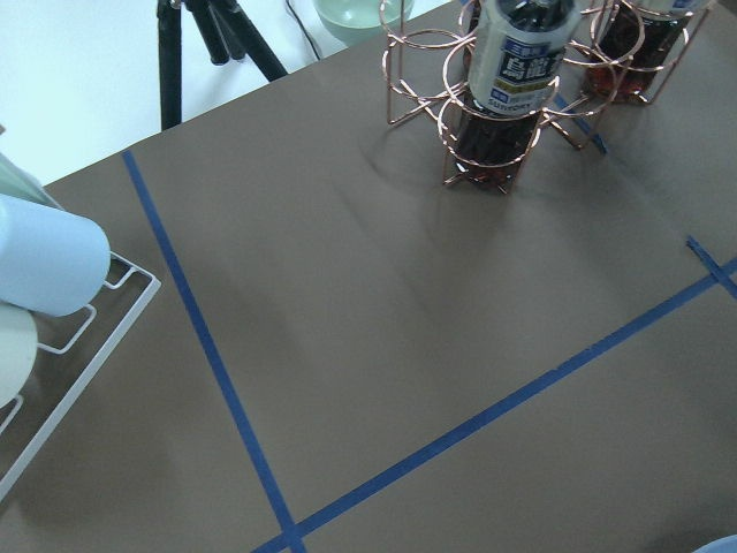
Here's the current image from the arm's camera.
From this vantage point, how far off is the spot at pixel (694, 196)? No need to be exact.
0.48 metres

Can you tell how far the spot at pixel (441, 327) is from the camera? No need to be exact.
0.44 metres

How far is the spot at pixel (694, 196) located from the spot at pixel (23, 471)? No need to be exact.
0.60 metres

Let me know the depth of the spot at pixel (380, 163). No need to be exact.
0.51 metres

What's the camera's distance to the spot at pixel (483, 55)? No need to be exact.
0.36 metres

